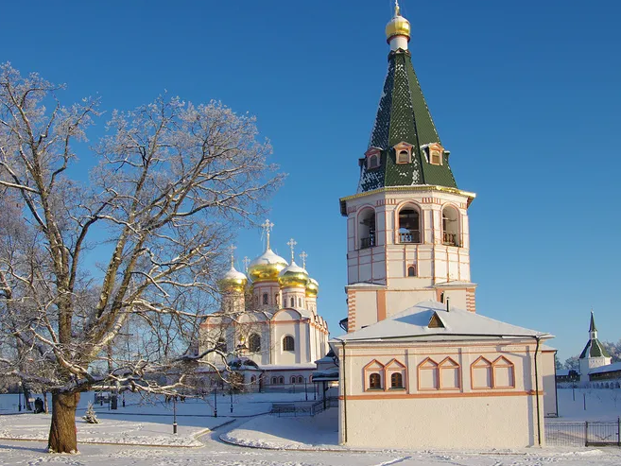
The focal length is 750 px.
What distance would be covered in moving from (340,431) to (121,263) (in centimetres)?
950

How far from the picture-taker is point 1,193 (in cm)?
1681

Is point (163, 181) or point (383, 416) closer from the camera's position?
point (163, 181)

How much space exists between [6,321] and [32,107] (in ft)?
15.4

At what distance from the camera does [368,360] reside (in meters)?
23.4

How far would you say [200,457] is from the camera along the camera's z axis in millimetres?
17122

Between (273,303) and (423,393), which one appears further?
(273,303)

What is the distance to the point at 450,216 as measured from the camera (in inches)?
1205

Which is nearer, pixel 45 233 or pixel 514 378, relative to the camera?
pixel 45 233

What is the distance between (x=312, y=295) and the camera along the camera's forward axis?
214ft

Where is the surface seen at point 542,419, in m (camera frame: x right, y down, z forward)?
(7.01, 5.64, 22.86)

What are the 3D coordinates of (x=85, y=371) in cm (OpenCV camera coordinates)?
(-476, 294, 1578)

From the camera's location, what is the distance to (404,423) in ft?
75.6

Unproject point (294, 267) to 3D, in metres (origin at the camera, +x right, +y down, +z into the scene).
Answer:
(-1.36, 2.97, 63.74)

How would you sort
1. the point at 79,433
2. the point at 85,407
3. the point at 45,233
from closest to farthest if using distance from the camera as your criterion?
the point at 45,233
the point at 79,433
the point at 85,407

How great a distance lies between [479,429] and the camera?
23.0m

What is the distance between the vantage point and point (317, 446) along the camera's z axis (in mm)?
21884

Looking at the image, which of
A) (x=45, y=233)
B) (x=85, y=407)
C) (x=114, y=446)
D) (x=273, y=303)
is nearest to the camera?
(x=45, y=233)

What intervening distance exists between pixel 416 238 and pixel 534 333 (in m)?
7.72

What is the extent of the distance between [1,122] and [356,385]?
1300cm

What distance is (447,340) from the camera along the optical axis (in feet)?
76.6

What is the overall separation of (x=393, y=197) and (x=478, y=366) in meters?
8.71

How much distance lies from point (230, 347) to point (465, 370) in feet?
29.3
